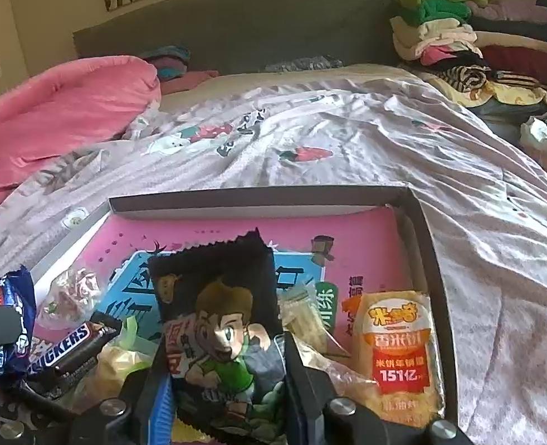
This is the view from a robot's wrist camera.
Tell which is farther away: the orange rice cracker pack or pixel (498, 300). pixel (498, 300)
